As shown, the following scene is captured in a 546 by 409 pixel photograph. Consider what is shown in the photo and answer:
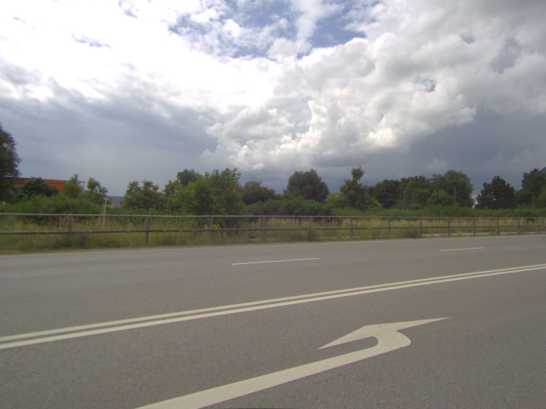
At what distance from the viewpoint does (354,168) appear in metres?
49.6

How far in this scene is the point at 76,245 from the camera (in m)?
10.7

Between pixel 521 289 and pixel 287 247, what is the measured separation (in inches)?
277

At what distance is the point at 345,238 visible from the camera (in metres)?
16.2

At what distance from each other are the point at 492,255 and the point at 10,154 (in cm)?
3613

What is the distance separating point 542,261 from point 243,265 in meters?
9.09

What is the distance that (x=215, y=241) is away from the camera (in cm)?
1315

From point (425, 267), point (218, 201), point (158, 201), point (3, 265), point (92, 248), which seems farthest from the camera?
point (158, 201)

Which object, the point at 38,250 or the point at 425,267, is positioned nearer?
the point at 425,267

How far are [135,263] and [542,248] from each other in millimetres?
15099

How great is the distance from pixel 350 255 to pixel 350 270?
8.77 ft

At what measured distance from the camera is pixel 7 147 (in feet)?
94.0

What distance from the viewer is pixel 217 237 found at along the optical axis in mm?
13585

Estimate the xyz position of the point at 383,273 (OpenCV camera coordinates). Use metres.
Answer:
(2.51, 1.52, 7.76)

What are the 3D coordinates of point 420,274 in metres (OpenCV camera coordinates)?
(3.37, 1.53, 7.83)

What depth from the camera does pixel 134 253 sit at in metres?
9.79

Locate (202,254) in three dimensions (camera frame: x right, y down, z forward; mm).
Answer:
(-2133, 1435, 10062)

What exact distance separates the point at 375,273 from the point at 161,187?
4037 centimetres

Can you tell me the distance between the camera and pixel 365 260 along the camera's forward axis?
944 centimetres

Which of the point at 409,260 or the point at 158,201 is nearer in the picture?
the point at 409,260

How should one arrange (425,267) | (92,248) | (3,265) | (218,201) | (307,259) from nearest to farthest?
(3,265) < (425,267) < (307,259) < (92,248) < (218,201)

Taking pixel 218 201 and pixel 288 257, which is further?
pixel 218 201

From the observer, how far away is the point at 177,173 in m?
50.6
